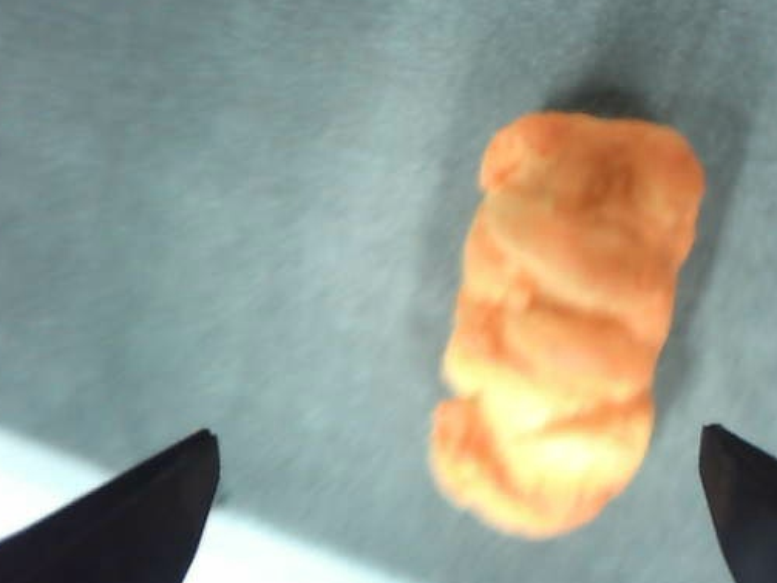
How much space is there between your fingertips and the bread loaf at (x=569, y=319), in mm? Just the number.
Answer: 52
